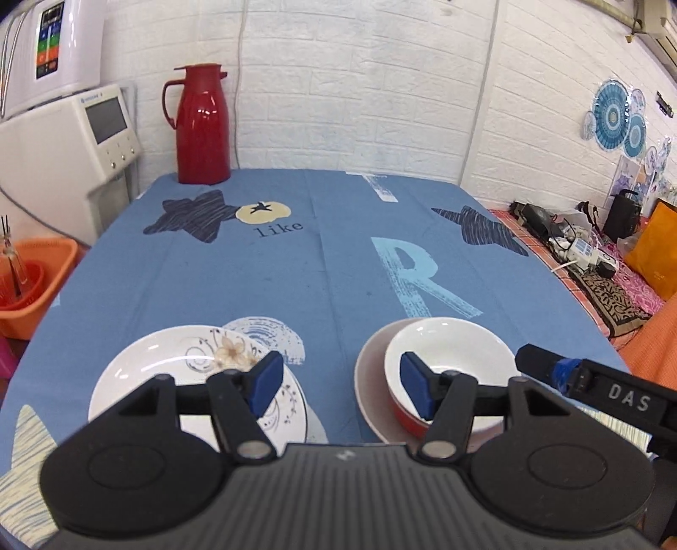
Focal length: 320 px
Not the pixel distance, the real one: how far is the spot at pixel (x=412, y=238) from the spot at pixel (x=546, y=237)?
A: 20.3 centimeters B: 34.4 centimeters C: 12.0 centimeters D: 58.3 centimeters
D
Which one is more in the foreground, the spot at pixel (x=238, y=438) or the spot at pixel (x=434, y=224)?
A: the spot at pixel (x=238, y=438) B: the spot at pixel (x=434, y=224)
A
Say the depth of the spot at pixel (x=506, y=281).
A: 25.7 centimeters B: 7.2 centimeters C: 13.6 centimeters D: 48.6 centimeters
D
Estimate the distance between the camera and the spot at pixel (x=546, y=237).
A: 51.8 centimeters B: 84.3 centimeters
B
Need depth of the spot at pixel (x=441, y=271) from the camera.
A: 48.2 centimeters B: 82.6 centimeters
A
